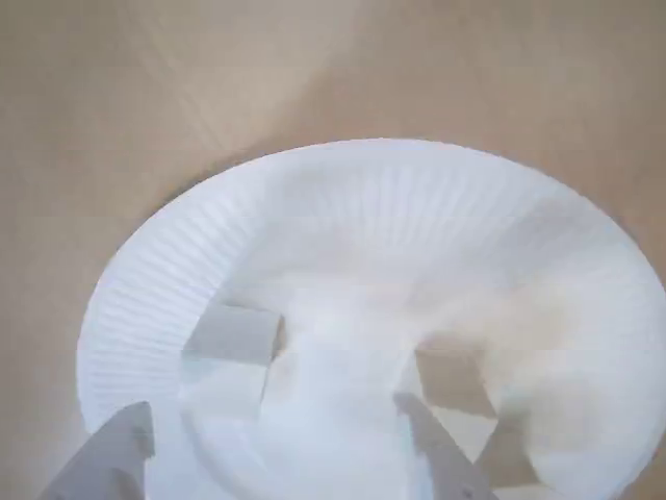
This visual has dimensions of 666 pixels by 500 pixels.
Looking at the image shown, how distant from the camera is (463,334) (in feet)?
0.567

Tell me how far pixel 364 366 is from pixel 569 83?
102 mm

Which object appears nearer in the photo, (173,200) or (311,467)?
(173,200)

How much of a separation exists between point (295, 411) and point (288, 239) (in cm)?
6.4

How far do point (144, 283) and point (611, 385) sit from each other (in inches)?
5.89

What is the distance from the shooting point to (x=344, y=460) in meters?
0.189

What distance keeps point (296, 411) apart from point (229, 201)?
0.078 m

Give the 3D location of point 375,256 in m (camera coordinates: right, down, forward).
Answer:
(0.000, 0.003, 0.155)

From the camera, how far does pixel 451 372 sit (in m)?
0.162

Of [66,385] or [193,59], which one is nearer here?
[193,59]

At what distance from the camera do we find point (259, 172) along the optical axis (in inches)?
5.33

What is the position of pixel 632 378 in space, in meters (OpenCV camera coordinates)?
(0.085, 0.044, 0.167)

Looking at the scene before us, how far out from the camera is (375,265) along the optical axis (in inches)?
6.17

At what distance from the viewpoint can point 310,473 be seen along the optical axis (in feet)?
0.630

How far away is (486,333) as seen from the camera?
6.79 inches

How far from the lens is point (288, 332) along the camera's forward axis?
169 mm

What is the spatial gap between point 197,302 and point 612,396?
0.449 feet

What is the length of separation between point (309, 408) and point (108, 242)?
8.3 cm

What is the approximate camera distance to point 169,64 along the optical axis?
0.424ft

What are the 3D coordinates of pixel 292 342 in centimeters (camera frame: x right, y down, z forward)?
(-2.5, 2.9, 17.0)
